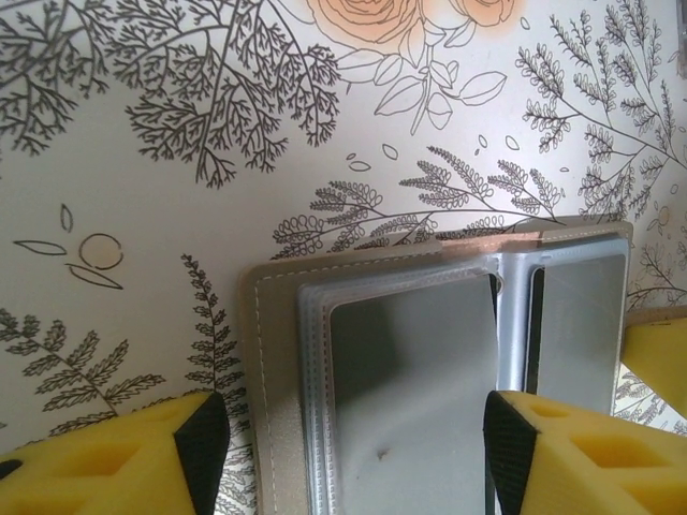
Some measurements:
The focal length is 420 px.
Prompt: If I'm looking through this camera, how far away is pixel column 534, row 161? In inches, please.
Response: 6

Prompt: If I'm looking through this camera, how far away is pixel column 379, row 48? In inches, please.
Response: 4

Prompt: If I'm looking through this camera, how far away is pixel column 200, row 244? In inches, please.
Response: 4

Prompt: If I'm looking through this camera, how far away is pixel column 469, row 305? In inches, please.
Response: 5

